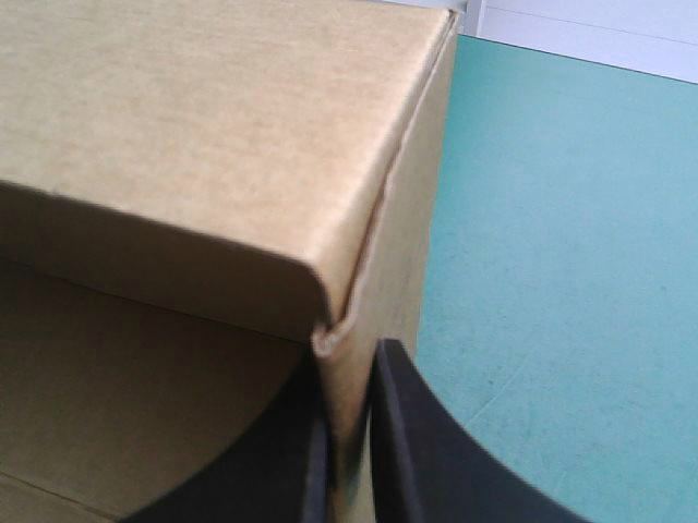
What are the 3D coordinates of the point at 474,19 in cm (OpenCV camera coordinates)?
(11.7, -19.9, 49.6)

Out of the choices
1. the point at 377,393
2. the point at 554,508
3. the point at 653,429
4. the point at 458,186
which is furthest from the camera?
the point at 458,186

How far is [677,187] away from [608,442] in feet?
0.632

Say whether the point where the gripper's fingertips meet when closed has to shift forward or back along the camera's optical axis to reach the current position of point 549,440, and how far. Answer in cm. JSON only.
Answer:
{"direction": "forward", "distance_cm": 12.3}

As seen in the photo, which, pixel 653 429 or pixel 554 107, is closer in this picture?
pixel 653 429

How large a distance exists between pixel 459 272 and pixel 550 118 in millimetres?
172

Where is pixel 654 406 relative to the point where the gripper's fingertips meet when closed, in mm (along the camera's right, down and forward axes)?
(142, 48, 132)

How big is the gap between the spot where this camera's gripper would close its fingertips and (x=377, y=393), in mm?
26

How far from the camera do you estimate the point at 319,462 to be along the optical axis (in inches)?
2.90

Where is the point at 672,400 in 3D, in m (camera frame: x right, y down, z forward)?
(0.153, 0.078, 0.257)

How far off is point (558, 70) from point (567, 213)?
0.171m

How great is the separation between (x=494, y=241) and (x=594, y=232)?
0.200 ft

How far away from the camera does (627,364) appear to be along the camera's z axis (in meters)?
0.269

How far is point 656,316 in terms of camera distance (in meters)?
0.286

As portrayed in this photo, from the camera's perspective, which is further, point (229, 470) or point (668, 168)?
point (668, 168)

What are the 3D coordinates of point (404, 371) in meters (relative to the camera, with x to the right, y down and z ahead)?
(0.011, 0.025, 0.102)

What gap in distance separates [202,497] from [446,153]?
1.136 ft

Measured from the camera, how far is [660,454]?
24.1 cm

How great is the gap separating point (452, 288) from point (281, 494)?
0.249 m

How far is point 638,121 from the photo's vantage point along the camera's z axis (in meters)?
0.404

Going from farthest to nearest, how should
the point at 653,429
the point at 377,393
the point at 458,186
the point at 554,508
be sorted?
the point at 458,186, the point at 653,429, the point at 377,393, the point at 554,508

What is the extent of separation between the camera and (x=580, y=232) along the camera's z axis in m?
0.327

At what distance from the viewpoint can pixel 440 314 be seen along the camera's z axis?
294 mm

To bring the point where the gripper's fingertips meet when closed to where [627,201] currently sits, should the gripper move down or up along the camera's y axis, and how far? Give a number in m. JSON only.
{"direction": "up", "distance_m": 0.055}

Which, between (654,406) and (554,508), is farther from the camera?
(654,406)

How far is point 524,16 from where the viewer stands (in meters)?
0.506

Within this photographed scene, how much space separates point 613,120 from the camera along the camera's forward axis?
0.406m
